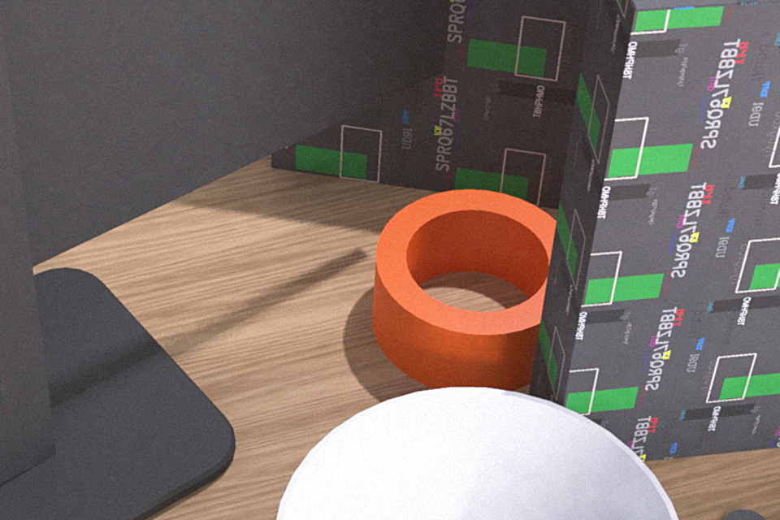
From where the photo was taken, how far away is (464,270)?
102.5 cm

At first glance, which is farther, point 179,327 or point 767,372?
point 179,327

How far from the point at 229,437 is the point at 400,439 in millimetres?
91

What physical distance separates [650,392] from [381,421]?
0.436 ft

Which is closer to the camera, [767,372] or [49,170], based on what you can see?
[49,170]

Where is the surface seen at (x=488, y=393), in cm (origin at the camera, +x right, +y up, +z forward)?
(4.8, -6.5, 89.4)

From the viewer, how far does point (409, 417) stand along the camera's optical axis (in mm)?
892

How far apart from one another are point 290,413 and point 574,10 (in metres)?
0.259

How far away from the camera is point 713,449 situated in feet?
3.075

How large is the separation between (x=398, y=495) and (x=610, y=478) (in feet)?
0.340

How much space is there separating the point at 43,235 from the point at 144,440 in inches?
5.11

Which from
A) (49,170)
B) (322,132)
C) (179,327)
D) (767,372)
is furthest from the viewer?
(322,132)

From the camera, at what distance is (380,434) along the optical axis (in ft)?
2.912

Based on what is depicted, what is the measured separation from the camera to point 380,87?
943mm

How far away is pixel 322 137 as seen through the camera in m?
1.053

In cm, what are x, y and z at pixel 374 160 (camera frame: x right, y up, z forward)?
(-0.9, 5.8, 105.9)

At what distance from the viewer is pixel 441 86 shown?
1.013 metres

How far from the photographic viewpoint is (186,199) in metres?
1.055

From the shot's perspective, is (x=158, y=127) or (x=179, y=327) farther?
(x=179, y=327)

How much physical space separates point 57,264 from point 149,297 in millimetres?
58

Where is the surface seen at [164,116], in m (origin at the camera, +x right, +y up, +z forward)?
(-0.105, 0.067, 0.850)

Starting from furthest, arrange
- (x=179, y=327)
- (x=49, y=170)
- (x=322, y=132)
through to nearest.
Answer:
(x=322, y=132) → (x=179, y=327) → (x=49, y=170)

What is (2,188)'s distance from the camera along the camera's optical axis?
0.771 meters
